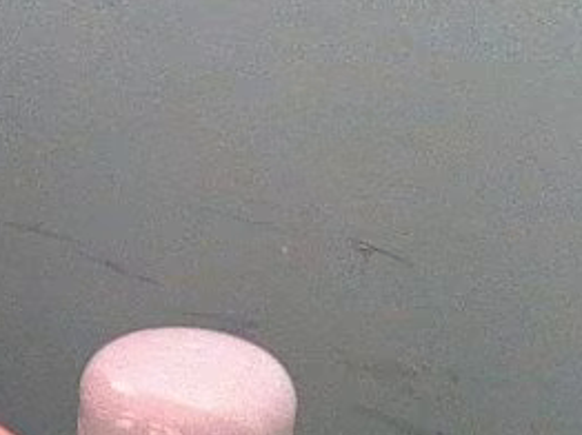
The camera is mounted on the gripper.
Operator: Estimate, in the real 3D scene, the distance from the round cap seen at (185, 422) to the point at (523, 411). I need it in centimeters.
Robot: Straight line: 21.3 cm.
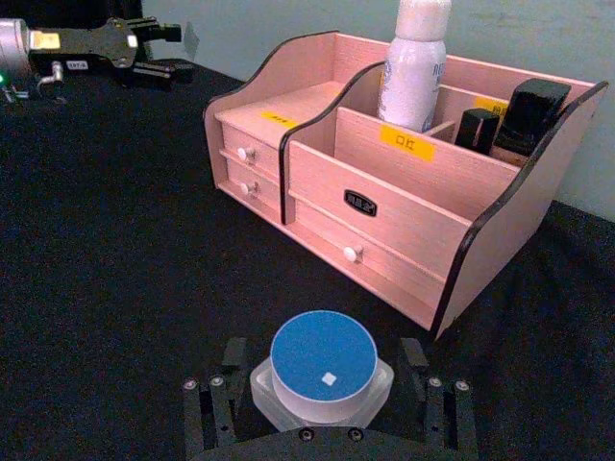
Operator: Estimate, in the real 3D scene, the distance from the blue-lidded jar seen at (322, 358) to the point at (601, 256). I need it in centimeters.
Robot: Straight line: 29.6 cm.
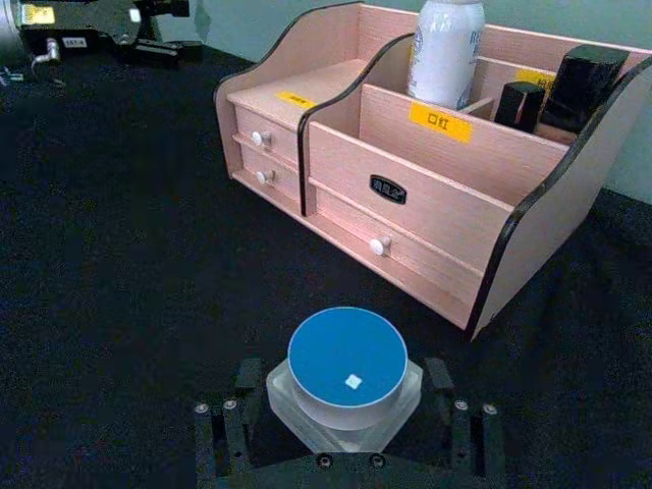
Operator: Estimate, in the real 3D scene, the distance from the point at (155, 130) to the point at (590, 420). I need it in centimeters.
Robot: Straight line: 51.9 cm.
